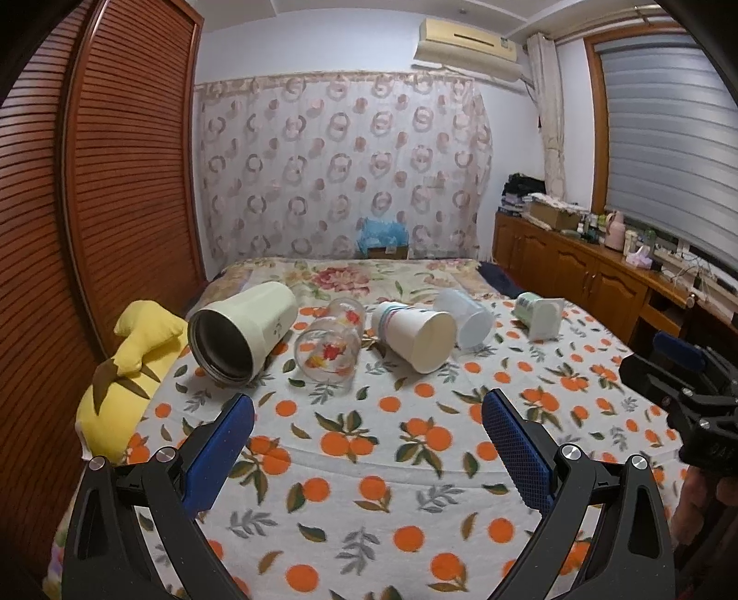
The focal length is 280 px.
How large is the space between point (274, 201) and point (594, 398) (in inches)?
86.42

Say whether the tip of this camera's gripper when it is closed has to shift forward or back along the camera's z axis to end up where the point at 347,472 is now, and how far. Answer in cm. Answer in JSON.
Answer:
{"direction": "forward", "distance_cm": 6.6}

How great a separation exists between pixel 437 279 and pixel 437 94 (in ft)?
5.210

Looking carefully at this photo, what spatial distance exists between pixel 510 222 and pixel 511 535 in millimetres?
2305

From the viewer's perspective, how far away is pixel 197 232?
1145mm

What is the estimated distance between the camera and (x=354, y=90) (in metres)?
1.621

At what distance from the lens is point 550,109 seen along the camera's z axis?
1.445m

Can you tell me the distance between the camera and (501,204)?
2136 millimetres

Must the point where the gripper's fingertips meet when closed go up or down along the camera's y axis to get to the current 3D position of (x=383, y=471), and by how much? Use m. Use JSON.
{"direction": "down", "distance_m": 0.088}

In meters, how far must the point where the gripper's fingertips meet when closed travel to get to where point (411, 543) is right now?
0.123

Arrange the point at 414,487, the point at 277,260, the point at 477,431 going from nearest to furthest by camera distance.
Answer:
the point at 414,487, the point at 477,431, the point at 277,260

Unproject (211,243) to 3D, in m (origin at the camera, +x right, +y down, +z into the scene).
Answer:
(-1.289, -0.586, 2.018)

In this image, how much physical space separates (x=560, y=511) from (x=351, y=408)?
23.2cm

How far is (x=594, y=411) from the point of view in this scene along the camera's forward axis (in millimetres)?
230

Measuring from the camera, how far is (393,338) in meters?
0.307

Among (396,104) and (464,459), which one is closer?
(464,459)

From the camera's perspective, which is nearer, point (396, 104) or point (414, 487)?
point (414, 487)

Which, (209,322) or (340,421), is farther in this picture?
(209,322)

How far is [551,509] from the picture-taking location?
4.4 cm

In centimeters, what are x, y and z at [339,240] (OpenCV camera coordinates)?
(-22.9, -58.0, 217.1)

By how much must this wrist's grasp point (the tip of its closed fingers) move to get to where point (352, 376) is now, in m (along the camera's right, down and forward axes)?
(-0.018, 0.032, 0.172)

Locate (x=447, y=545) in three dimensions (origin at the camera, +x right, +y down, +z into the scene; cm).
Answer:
(5.3, 15.6, 13.9)

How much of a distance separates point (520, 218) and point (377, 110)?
1.359 m

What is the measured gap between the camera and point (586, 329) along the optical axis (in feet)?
1.265

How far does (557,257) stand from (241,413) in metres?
1.900

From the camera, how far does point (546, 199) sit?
5.186 feet

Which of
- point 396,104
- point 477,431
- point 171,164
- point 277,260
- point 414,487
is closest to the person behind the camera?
point 414,487
